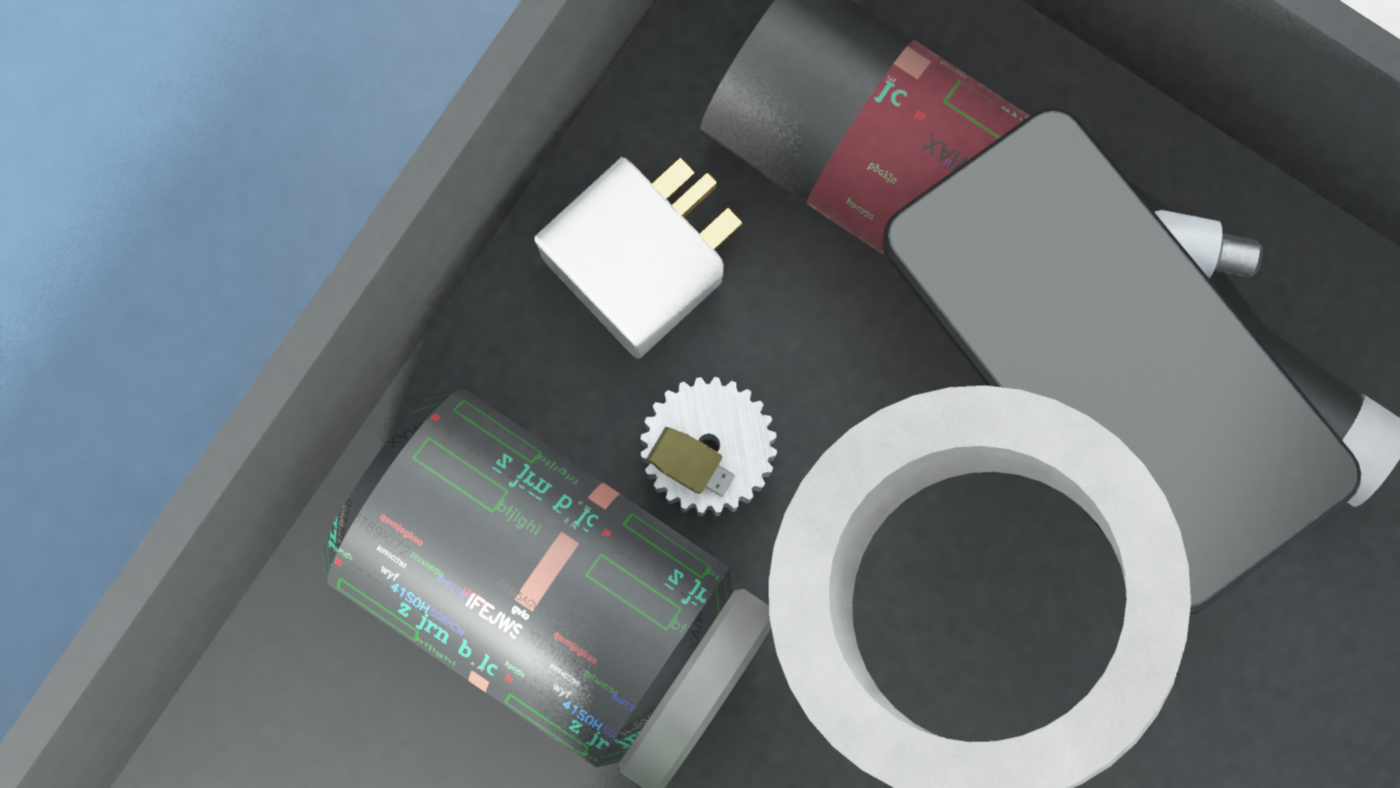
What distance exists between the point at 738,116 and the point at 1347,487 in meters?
0.208

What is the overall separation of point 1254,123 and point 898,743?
0.822 ft

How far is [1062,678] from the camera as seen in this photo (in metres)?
0.707

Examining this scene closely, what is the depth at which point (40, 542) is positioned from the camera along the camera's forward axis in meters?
0.712

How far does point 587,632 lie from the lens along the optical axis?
25.07 inches

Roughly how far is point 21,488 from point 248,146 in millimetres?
131

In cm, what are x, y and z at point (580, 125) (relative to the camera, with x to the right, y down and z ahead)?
(-3.9, -8.7, 72.6)

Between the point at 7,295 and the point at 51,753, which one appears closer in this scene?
the point at 51,753

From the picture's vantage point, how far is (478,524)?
64.0cm

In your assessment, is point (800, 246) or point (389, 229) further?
point (800, 246)

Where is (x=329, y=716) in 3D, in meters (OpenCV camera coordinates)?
(-0.116, 0.101, 0.704)

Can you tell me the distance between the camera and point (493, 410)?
2.206 ft

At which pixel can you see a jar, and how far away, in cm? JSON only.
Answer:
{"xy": [544, 587], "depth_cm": 63.8}

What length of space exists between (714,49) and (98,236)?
0.682 ft

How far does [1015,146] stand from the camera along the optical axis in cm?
64.6

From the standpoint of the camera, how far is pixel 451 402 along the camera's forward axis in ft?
2.163

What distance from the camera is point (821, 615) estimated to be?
581mm

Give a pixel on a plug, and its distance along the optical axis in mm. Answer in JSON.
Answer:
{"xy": [637, 251], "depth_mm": 676}

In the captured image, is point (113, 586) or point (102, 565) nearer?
point (113, 586)
